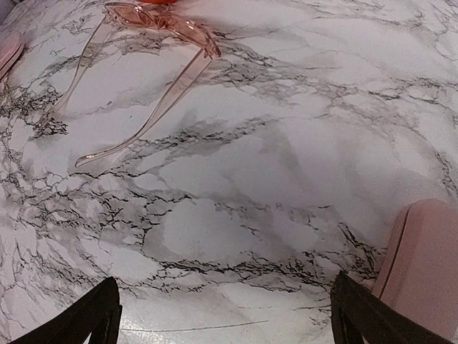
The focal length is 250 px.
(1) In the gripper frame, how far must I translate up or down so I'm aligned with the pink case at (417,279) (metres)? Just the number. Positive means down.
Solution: 0.012
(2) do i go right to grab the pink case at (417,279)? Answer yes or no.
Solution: yes
